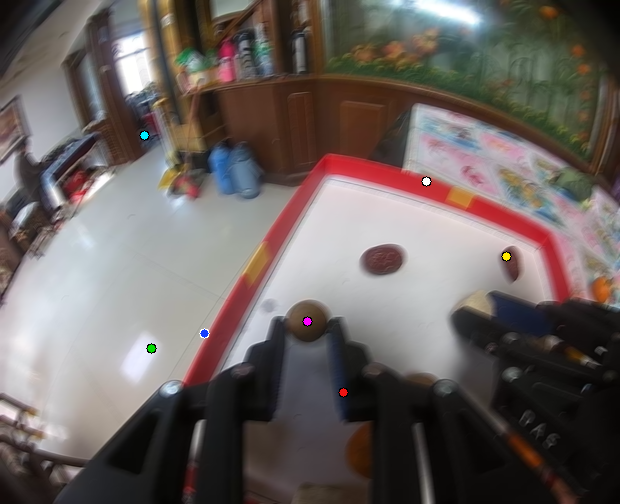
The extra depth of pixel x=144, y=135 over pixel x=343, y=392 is 2536 millimeters.
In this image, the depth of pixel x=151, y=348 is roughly 916 millimeters.
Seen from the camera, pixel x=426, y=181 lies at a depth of 192 millimeters.
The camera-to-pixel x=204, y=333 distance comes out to 967 millimeters.
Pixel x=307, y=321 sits 112 millimeters from the camera.
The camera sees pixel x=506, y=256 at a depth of 157 millimeters.
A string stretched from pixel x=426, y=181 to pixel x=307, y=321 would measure 170 millimeters.
